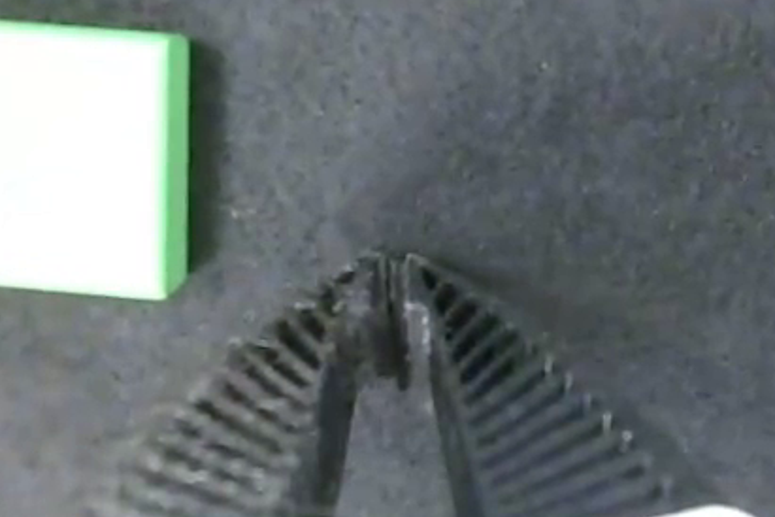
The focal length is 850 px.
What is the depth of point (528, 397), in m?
0.096
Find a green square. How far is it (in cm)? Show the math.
Pixel: (46, 159)
Edges: (40, 289), (45, 23)
Apparent span = sqrt((45 - 40)^2 + (289 - 23)^2) = 266 px
Real span ≈ 3.6 cm
Depth = focal length * real span / apparent span = 850 * 3.6 / 266 = 11.5 cm
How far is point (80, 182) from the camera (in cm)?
11.4
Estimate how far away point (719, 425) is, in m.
0.126
